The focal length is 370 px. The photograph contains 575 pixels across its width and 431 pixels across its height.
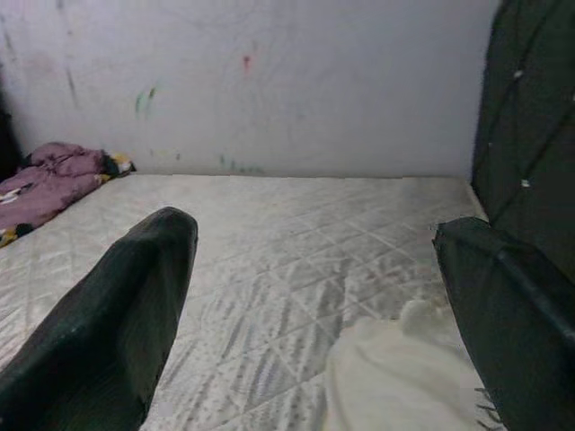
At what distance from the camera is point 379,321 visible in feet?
1.591

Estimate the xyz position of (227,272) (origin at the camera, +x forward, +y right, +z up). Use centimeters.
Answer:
(81.1, -13.4, -13.5)

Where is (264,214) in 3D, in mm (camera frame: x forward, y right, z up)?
(1038, -67, -6)

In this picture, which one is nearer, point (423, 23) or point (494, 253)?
point (494, 253)

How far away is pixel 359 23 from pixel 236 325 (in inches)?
34.09

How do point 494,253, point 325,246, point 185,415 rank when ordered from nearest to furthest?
point 494,253, point 185,415, point 325,246

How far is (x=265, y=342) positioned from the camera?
623 mm

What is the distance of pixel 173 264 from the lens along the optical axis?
0.083 metres

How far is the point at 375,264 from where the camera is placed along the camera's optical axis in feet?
2.588

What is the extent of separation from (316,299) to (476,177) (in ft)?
2.023

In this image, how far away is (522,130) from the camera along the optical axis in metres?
0.707

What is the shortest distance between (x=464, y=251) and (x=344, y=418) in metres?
0.325

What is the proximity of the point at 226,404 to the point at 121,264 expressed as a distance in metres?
0.534

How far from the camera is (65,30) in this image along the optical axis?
1.300 m

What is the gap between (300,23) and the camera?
1.067 meters

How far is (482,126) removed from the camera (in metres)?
0.979

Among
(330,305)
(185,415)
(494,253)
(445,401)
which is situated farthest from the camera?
(330,305)

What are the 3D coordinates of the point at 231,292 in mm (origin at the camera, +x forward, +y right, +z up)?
(749, -116, -165)

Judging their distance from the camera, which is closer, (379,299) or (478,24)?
(379,299)

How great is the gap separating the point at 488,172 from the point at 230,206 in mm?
708

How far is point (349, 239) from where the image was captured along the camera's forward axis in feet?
2.898

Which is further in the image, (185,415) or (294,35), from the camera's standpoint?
(294,35)

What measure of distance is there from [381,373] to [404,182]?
0.840 meters
